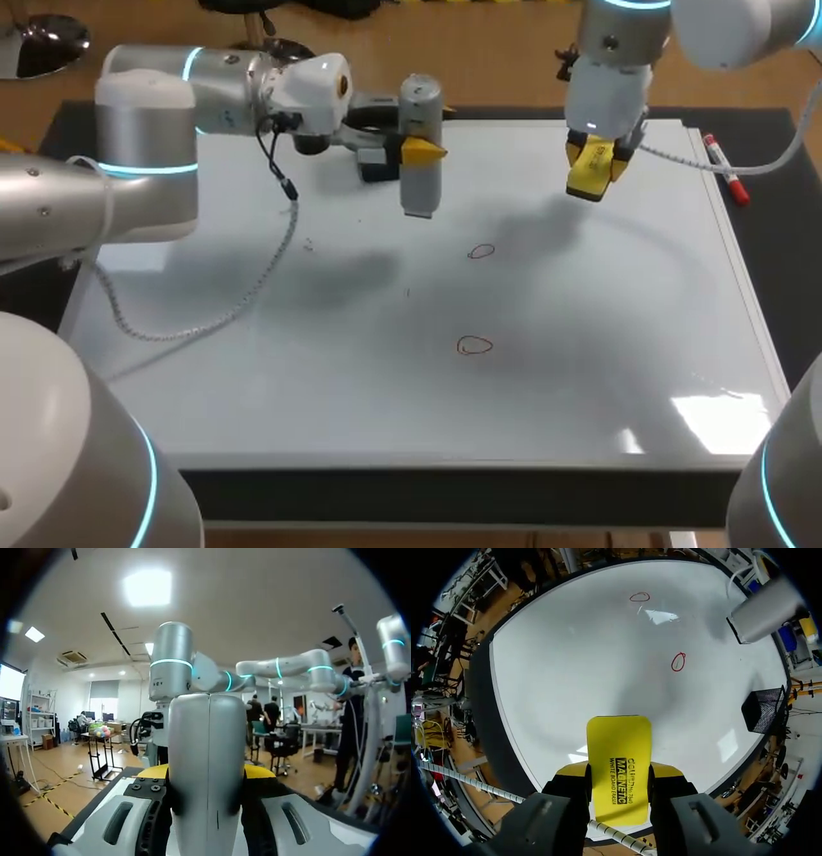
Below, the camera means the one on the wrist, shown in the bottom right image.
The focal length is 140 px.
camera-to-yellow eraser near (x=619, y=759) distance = 9.1 cm
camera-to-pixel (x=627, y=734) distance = 9.4 cm
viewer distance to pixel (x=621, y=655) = 20.4 cm
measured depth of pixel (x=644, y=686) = 20.2 cm
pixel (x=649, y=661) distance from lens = 20.3 cm
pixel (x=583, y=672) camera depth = 20.3 cm
